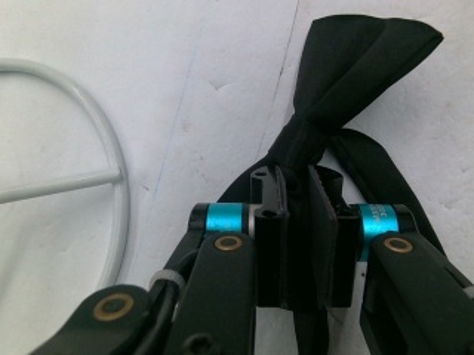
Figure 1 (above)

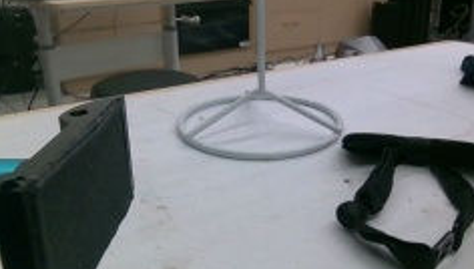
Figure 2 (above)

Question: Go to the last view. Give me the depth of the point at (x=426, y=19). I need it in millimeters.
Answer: 1450mm

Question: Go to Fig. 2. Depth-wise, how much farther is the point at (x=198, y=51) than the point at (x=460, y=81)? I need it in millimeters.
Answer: 2371mm

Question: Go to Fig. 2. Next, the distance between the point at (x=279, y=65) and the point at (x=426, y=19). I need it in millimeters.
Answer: 1665mm

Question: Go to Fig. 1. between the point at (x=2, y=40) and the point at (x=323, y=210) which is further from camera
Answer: the point at (x=2, y=40)

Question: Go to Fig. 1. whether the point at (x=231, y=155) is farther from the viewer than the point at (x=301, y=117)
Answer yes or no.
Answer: yes

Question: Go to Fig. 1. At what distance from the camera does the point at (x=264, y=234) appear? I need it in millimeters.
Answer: 75mm

